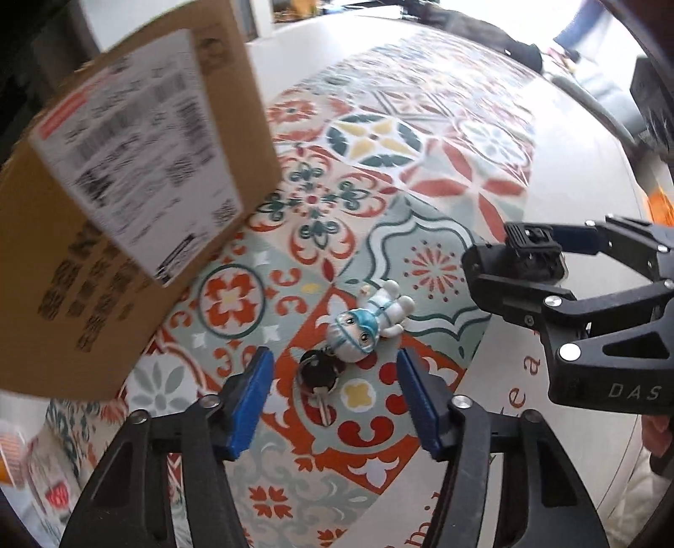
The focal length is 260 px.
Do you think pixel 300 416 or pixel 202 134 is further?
pixel 300 416

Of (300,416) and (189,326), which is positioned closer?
(300,416)

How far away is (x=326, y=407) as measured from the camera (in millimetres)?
137

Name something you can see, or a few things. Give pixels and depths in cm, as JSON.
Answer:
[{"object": "patterned desk", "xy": [421, 177], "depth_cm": 18.9}, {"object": "key", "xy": [318, 380], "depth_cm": 13.8}]

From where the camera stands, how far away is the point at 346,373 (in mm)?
144

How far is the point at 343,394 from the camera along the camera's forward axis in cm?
14.0

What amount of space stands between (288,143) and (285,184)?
0.175ft

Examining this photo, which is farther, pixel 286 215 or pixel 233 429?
pixel 286 215

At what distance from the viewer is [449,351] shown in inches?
5.70

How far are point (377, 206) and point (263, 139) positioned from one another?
3.65 inches

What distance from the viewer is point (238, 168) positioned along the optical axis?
13.9 centimetres

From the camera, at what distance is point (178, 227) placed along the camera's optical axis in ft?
0.41

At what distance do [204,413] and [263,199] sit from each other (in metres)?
0.15

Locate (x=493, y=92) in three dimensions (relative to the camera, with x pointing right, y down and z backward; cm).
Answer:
(23.8, -29.1, -25.1)

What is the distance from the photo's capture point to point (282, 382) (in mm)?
144

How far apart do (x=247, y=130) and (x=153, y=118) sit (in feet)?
0.20

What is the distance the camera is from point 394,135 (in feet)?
0.68

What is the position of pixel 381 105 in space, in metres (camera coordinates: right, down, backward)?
(0.051, -0.196, -0.228)
